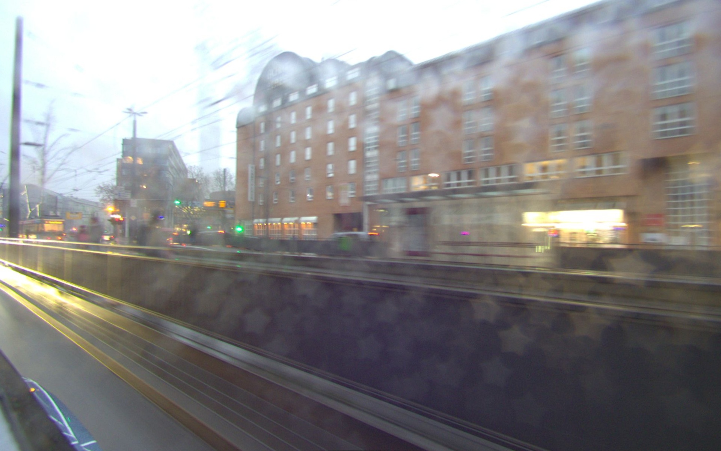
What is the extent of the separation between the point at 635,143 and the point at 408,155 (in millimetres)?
19648

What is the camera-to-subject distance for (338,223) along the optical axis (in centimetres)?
4867

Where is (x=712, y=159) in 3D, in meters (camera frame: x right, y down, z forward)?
(23.88, -4.22, 25.02)

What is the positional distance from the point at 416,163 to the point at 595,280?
33641mm

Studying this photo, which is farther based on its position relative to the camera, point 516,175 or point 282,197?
point 282,197

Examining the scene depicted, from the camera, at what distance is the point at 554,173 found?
30.8 m

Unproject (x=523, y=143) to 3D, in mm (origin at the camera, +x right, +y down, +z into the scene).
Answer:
(14572, -6792, 32396)

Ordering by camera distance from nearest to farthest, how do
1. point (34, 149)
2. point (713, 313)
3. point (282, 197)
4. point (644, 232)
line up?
point (713, 313)
point (34, 149)
point (644, 232)
point (282, 197)

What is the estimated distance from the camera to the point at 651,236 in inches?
1077

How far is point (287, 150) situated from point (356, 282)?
45307mm

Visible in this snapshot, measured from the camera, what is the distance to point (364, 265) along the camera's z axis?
14.1 meters

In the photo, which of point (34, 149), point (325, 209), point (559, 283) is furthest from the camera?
point (325, 209)

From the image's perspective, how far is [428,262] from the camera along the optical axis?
15.9 metres

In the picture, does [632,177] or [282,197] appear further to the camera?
[282,197]

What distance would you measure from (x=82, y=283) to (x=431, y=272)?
30.2 ft

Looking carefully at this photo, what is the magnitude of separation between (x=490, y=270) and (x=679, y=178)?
25246mm

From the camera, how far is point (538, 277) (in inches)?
396

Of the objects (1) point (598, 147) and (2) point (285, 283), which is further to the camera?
(1) point (598, 147)

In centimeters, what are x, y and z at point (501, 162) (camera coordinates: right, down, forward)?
(1319, -537, 3361)

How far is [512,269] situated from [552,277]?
311cm

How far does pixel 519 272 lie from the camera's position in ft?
38.3

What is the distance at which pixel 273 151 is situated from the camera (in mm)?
56791

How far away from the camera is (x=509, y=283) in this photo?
10.5m
